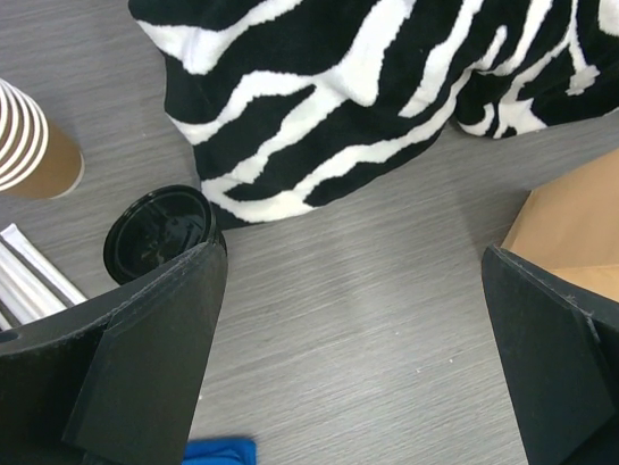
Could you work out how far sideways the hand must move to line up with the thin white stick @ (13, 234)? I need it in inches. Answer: 13 inches to the left.
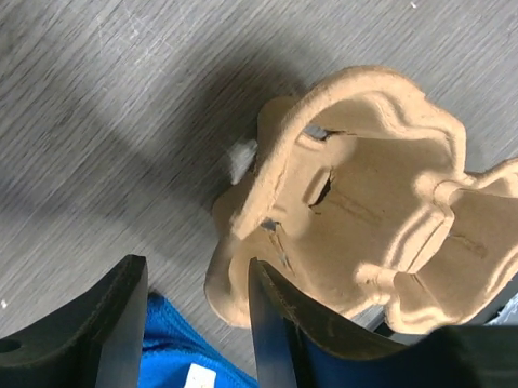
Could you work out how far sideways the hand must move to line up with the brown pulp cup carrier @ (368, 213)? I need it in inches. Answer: 3 inches to the right.
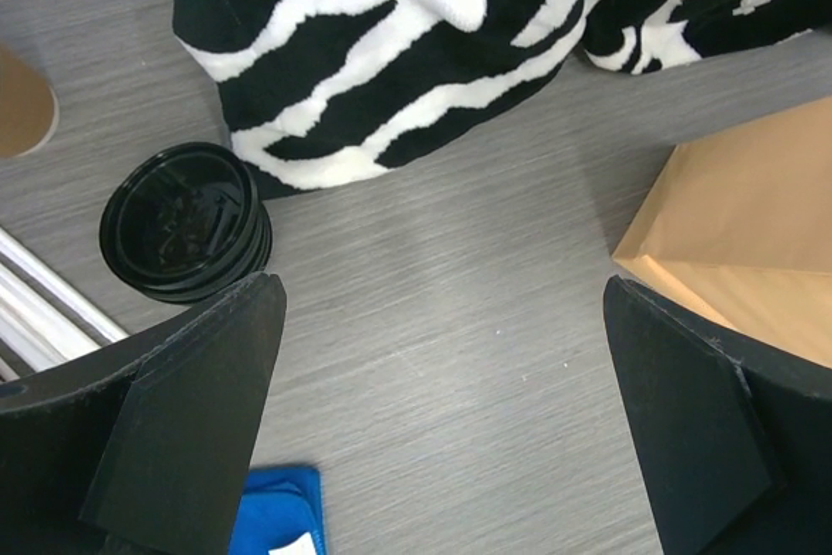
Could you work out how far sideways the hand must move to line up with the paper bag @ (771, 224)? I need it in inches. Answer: 6 inches to the right.
